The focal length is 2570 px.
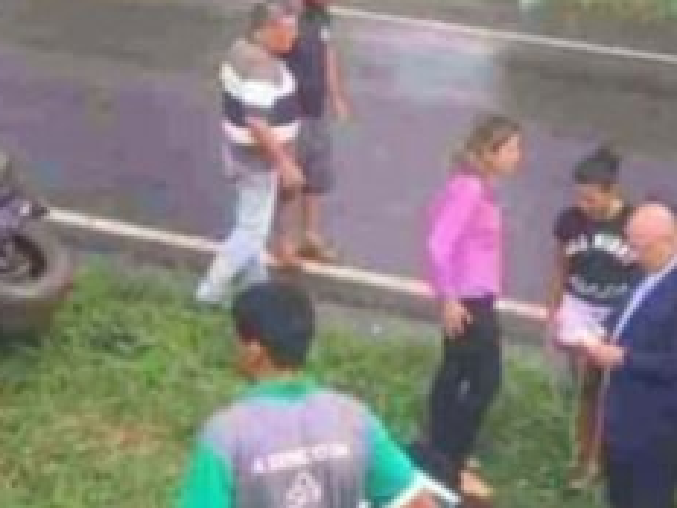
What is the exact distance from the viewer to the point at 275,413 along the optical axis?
555 centimetres

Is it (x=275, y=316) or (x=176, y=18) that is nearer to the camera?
(x=275, y=316)

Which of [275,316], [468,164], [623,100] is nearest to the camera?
[275,316]

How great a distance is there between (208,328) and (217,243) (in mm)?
1374

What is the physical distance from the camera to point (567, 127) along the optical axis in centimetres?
1400

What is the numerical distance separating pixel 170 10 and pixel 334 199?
432 cm

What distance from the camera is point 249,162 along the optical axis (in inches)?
395

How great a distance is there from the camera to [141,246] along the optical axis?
11.2 metres

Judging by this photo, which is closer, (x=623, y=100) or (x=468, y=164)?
(x=468, y=164)

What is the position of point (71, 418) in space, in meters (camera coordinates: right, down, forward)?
(-0.95, 0.59, 9.18)

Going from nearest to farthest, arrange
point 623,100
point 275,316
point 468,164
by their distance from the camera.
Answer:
point 275,316 → point 468,164 → point 623,100

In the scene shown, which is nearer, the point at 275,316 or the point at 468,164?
the point at 275,316

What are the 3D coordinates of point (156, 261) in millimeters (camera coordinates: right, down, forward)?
(-786, 33, 11063)

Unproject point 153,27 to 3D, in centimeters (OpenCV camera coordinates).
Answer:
(-113, -138, 1559)

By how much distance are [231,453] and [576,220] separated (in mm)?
3331

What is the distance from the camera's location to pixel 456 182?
851cm

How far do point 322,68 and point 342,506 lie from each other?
5.23 meters

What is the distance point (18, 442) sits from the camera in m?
8.96

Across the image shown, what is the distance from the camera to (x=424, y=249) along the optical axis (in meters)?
11.5

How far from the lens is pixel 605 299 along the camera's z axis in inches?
335

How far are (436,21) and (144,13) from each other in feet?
6.37

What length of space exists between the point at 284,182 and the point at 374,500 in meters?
4.37

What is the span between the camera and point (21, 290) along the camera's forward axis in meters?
9.37
